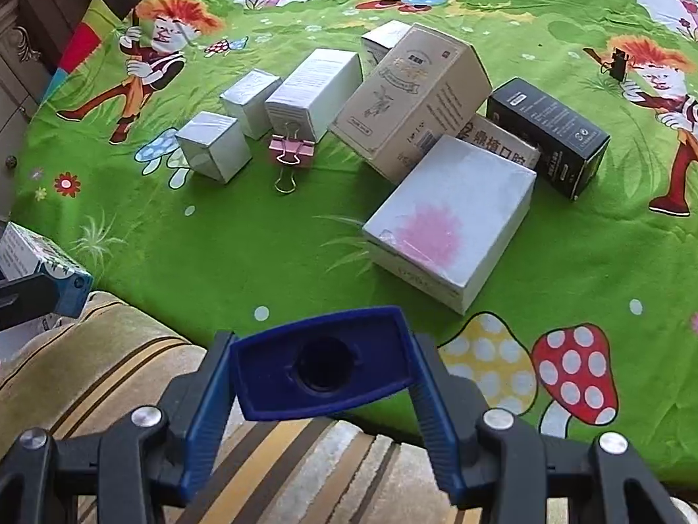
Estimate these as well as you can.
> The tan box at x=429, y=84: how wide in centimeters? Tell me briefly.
Around 6.7 cm, I'd say.
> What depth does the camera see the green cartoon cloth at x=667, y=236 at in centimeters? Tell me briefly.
Estimated at 20.0 cm.
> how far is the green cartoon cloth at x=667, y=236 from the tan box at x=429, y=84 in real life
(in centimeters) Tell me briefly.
Roughly 19.2 cm in a straight line.
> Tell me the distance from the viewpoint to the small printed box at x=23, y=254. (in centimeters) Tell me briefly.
Maybe 16.1 cm.
